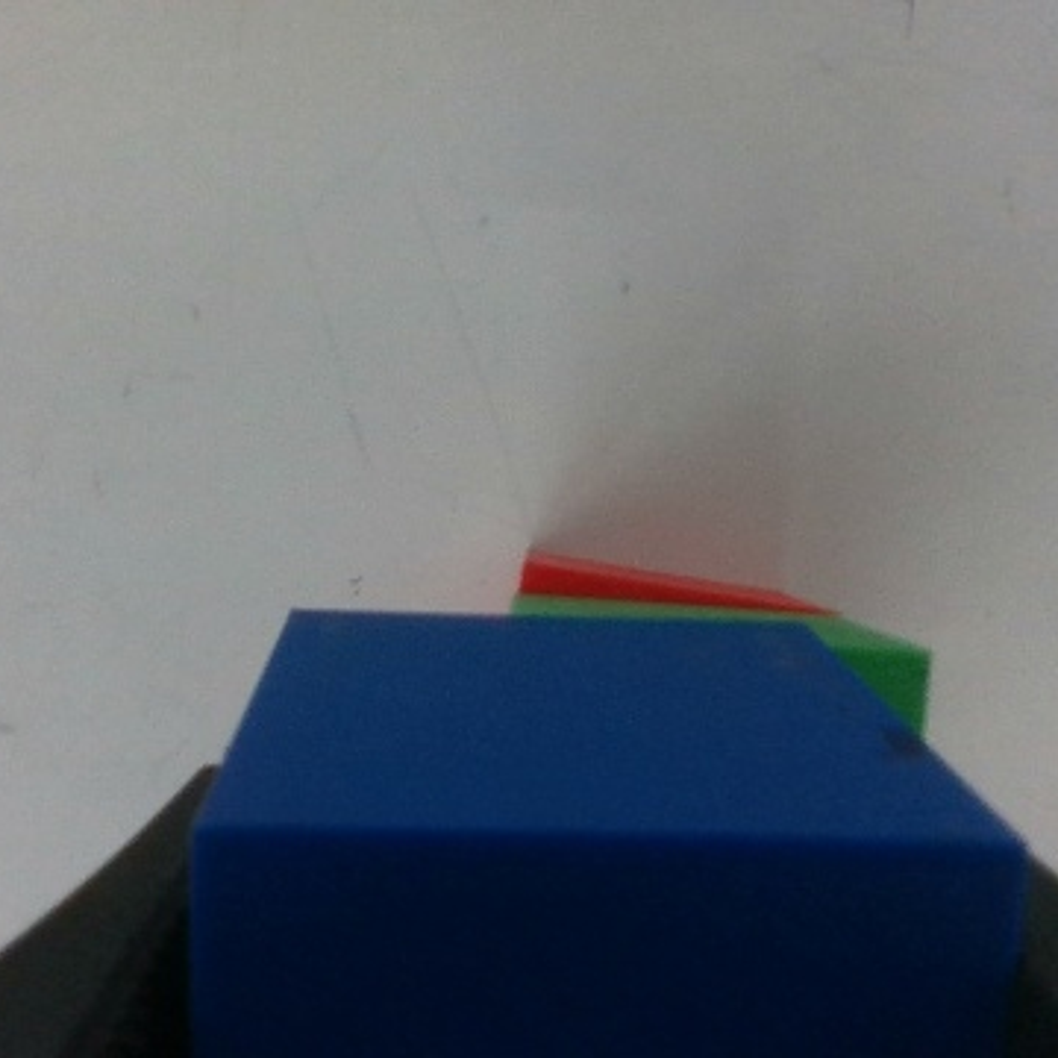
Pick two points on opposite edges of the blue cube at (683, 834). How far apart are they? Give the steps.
True size ≈ 5.6 cm
Opposite edges: (195, 834), (1015, 834)
Size in the image = 1015 − 195 = 820 px
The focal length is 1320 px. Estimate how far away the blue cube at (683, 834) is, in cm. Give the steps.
Depth = focal length × true size ÷ size in the image = 1320 × 5.6 ÷ 820 = 9.0 cm
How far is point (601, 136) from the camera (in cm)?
24.9
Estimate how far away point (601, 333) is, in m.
0.248
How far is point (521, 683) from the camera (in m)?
0.118
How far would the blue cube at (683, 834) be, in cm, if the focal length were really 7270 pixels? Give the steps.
Depth = focal length × true size ÷ size in the image = 7270 × 5.6 ÷ 820 = 49.6 cm
